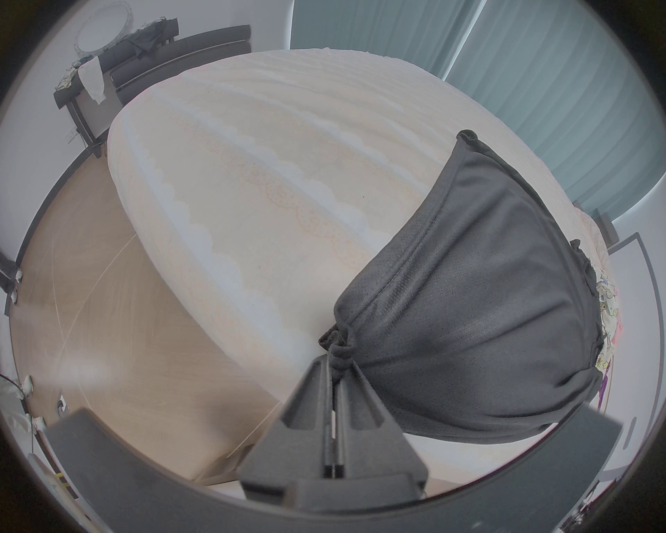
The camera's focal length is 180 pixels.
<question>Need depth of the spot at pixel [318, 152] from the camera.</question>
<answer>about 0.133m</answer>
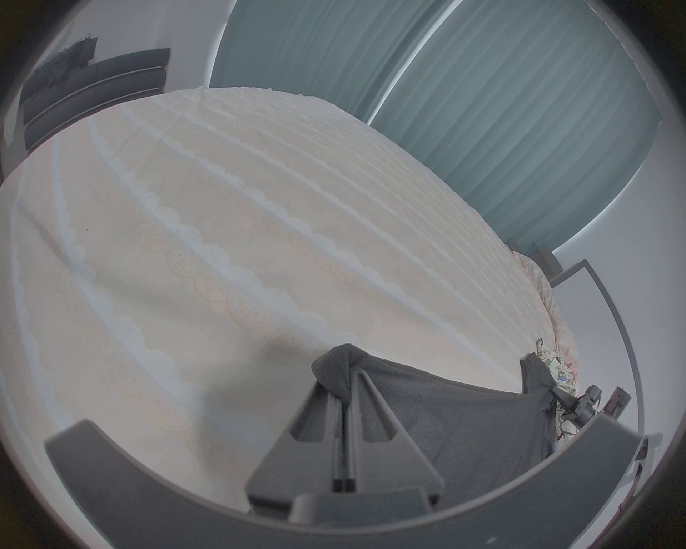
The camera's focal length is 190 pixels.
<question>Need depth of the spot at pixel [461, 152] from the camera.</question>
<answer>about 0.963m</answer>
